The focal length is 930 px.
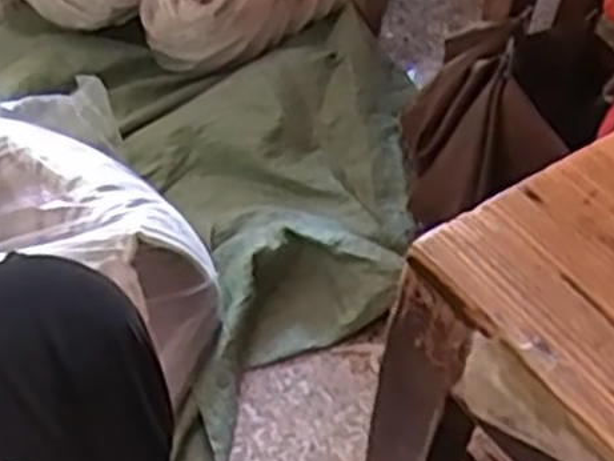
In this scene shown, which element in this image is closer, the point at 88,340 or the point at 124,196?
the point at 88,340

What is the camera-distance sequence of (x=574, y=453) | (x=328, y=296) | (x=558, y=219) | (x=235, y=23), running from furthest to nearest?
(x=235, y=23) > (x=328, y=296) > (x=558, y=219) > (x=574, y=453)

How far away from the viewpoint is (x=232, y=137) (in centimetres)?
103.0

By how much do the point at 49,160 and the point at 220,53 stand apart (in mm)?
319

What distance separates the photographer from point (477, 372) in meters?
0.40

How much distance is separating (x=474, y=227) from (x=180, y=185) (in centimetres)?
64.0

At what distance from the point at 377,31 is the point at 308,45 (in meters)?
0.11

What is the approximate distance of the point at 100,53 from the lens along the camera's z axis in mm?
1103

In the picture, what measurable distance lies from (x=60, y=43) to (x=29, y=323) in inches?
29.22

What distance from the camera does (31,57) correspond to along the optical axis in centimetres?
107.4

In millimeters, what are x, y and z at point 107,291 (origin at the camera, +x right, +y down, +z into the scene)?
(-101, 31, 468)

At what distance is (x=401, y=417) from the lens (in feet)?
1.82

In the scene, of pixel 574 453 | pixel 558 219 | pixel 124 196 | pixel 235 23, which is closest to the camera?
pixel 574 453

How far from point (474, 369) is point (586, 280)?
63 millimetres

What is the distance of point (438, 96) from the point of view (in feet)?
3.03

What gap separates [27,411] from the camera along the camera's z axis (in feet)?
1.42

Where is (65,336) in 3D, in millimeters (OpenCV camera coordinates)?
(-113, 50, 433)

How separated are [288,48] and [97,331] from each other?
71.7 cm

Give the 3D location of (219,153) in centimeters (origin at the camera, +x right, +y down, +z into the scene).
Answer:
(-9.8, -8.5, 102.8)

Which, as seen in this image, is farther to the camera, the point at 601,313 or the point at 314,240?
the point at 314,240

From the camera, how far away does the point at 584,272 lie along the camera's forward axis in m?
0.41

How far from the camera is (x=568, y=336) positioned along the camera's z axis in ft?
1.29

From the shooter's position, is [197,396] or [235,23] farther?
[235,23]
